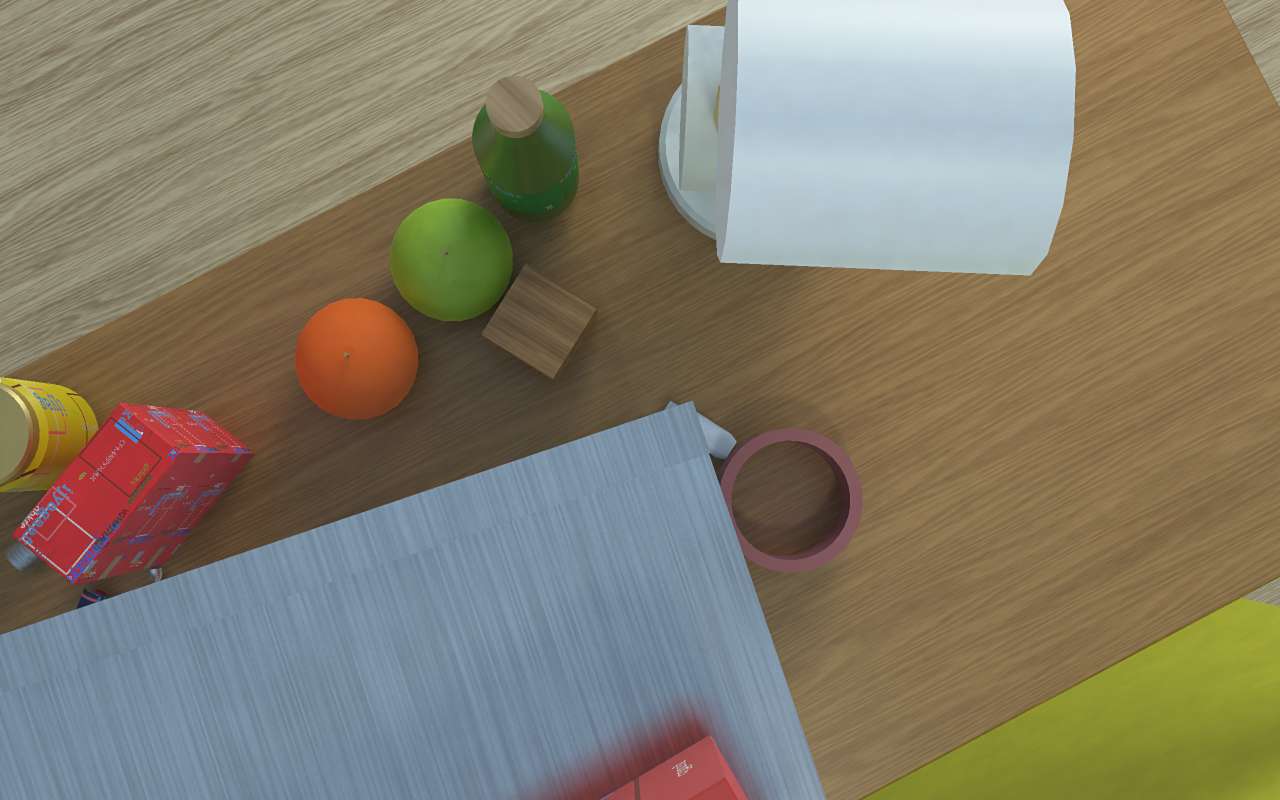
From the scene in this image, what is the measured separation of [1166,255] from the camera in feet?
3.638

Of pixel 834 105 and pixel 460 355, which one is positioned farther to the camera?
pixel 460 355

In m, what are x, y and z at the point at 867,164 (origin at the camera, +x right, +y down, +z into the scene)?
(0.071, -0.073, 0.515)

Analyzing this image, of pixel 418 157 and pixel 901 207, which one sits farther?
pixel 418 157

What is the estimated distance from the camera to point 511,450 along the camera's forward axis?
1.097m

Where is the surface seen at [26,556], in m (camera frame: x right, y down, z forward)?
(-0.397, 0.101, 1.068)

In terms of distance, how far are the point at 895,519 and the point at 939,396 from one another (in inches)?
3.44

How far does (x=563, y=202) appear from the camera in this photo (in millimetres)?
1069

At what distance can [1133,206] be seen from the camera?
3.640 ft

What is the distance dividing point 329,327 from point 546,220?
16.7 cm

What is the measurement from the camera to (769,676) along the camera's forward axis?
50.8 cm

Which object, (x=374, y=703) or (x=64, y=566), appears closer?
(x=374, y=703)

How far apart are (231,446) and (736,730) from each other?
0.619 m

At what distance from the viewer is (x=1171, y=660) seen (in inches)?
64.87

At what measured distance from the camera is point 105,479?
90.6cm

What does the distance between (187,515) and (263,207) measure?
85.9cm

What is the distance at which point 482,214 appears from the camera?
3.432 feet

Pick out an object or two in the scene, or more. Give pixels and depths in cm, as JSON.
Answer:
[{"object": "bottle", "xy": [526, 150], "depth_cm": 92.3}, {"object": "block", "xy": [540, 322], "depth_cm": 104.6}]
